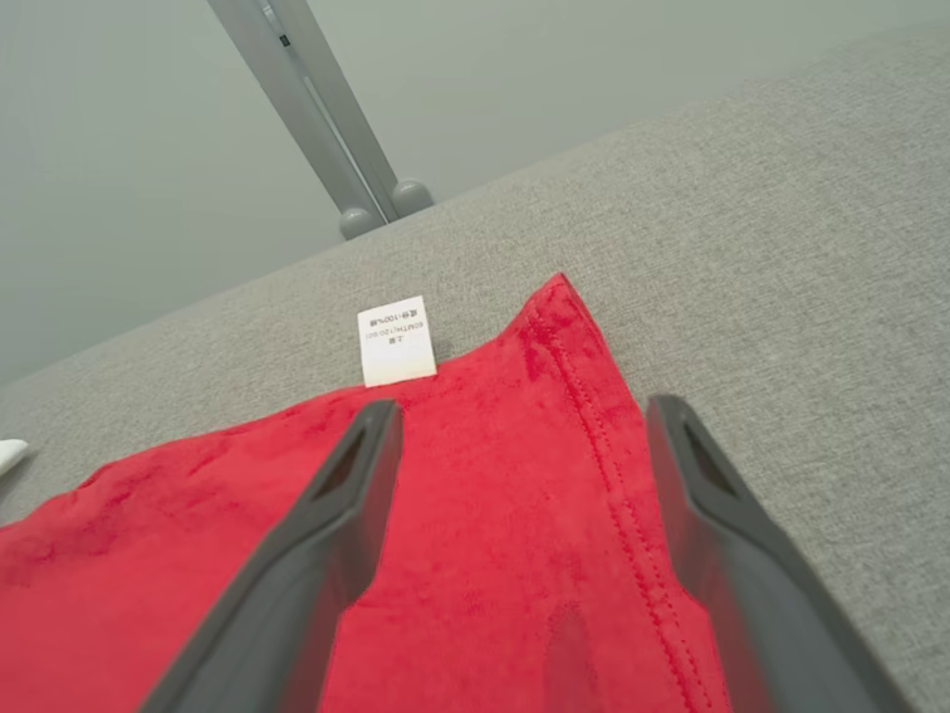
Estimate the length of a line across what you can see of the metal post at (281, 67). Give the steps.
True size ≈ 7.1 cm
Opposite edges: (257, 82), (326, 42)
Apparent size = √((326 - 257)² + (82 - 42)²) = 80 px
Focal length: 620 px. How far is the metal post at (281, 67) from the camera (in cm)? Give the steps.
Distance = focal length · true size / apparent size = 620 · 7.1 / 80 = 55.0 cm
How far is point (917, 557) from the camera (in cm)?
14.0
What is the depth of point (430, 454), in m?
0.204
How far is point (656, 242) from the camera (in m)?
0.246
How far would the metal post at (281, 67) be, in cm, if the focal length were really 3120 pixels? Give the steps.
Distance = focal length · true size / apparent size = 3120 · 7.1 / 80 = 276.9 cm
